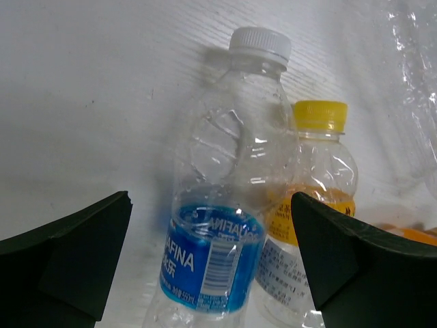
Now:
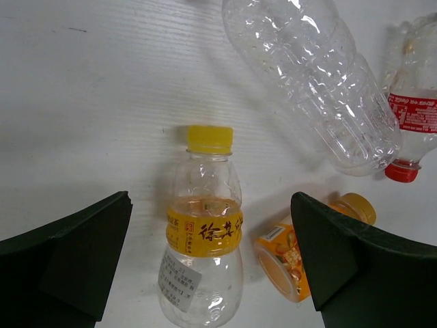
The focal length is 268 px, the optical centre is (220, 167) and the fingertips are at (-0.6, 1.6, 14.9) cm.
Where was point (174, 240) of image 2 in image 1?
[283, 230]
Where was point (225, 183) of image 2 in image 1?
[334, 167]
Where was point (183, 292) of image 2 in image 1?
[295, 288]
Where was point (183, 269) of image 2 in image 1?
[295, 263]
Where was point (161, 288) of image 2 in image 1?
[263, 285]
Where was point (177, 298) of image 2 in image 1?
[287, 296]
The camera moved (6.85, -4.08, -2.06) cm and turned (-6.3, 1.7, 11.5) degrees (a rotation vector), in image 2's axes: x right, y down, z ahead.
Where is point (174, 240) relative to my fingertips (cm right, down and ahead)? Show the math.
Same point in image 1: (283, 230)
Lens distortion: small
Corrected for the turn = (283, 230) rotated by (6.3, -1.7, -11.5) degrees = (282, 187)
Shift in x = 282 - 174 = 108 px
Pixels from centre = 282 - 220 = 62 px
Depth = (focal length * move right - pixels from centre * move ahead) / shift = (268 * 6.85 - 62 * (-2.06)) / 108 = (1835.8 - (-127.72)) / 108 = 1963.52 / 108 = 18.2 cm
Right of the camera = (x - centre x) * depth / focal length = (174 - 220) * 18.2 / 268 = -3.1 cm
Down from the camera = (y - centre y) * depth / focal length = (240 - 167) * 18.2 / 268 = 5.0 cm
From the fingertips = (right, down, depth) - fingertips = (-3.1, 5.0, 18.2) - (-0.6, 1.6, 14.9) = (-2.5, 3.4, 3.3) cm
If I closed now, would that point be between the fingertips? no
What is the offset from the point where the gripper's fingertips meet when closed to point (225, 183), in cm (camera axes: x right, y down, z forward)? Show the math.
Same point in image 1: (334, 167)
Lens distortion: small
Corrected for the turn = (334, 167) rotated by (6.3, -1.7, -11.5) degrees = (321, 116)
Shift in x = 321 - 225 = 96 px
Pixels from centre = 321 - 220 = 101 px
Depth = (focal length * move right - pixels from centre * move ahead) / shift = (268 * 6.85 - 101 * (-2.06)) / 96 = (1835.8 - (-208.06)) / 96 = 2043.86 / 96 = 21.3 cm
Right of the camera = (x - centre x) * depth / focal length = (225 - 220) * 21.3 / 268 = 0.4 cm
Down from the camera = (y - centre y) * depth / focal length = (183 - 167) * 21.3 / 268 = 1.3 cm
From the fingertips = (right, down, depth) - fingertips = (0.4, 1.3, 21.3) - (-0.6, 1.6, 14.9) = (1.0, -0.3, 6.4) cm
If I closed now, would that point be between the fingertips? no
